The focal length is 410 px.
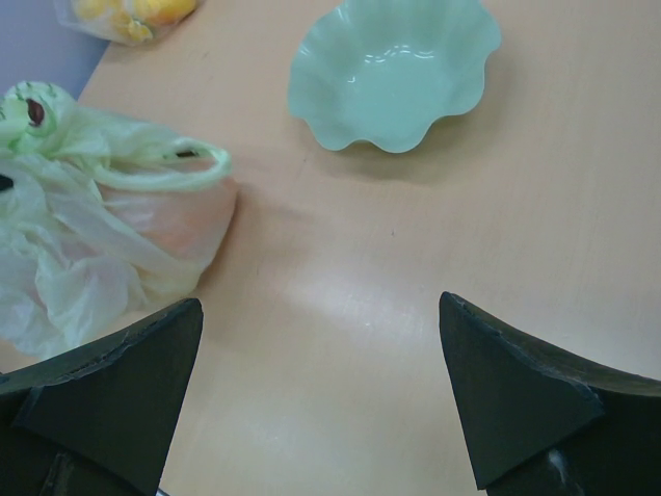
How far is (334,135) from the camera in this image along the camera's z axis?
433 mm

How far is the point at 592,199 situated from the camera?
0.371 metres

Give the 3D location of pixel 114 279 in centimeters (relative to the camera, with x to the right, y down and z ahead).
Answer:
(-18.6, 2.7, 35.4)

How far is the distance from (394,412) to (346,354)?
7.0 centimetres

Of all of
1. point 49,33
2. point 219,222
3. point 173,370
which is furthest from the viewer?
point 49,33

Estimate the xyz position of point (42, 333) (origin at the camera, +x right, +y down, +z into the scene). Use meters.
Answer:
(-0.230, 0.068, 0.325)

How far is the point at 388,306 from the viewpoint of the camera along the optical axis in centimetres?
40.5

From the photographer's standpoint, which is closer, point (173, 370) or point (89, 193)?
point (173, 370)

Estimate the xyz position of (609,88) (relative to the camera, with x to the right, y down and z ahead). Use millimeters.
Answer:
(276, -157, 400)

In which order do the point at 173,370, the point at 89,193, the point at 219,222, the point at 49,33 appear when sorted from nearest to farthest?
the point at 173,370
the point at 89,193
the point at 219,222
the point at 49,33

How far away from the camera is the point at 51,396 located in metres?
0.070

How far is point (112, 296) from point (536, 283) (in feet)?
1.221

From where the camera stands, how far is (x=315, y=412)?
0.395 meters

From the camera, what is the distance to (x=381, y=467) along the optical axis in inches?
14.10

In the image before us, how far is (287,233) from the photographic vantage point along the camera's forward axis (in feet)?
1.561

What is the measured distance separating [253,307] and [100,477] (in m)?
0.377

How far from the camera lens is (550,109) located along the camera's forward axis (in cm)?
41.4

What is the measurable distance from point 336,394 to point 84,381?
13.35 inches

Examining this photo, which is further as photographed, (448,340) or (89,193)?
(89,193)

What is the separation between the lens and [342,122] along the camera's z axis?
1.581 feet

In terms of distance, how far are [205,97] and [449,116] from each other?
1.189 feet

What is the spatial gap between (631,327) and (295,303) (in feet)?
0.998

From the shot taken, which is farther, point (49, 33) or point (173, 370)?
point (49, 33)
